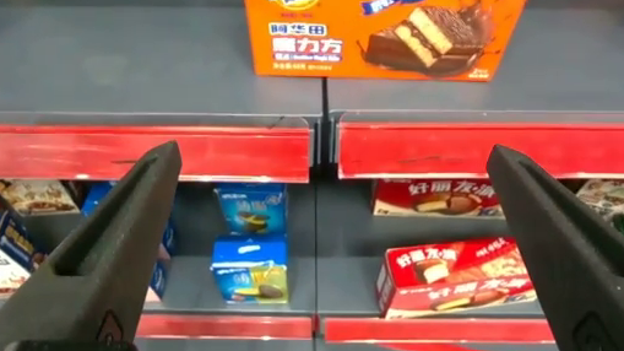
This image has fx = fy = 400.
Depth to the spot at (443, 15), please. Round it.
approx. 27 cm
What depth does the camera see the orange chocolate box located at (390, 9) at? Round it.
approx. 27 cm
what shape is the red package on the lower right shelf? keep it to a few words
rectangular box
How far apart, point to point, are the orange chocolate box located at (390, 9) and the spot at (611, 320)? Round it.
approx. 24 cm
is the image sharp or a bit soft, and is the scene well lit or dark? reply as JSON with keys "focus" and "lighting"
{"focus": "a bit soft", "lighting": "well lit"}
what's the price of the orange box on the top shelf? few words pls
can't tell from the photo
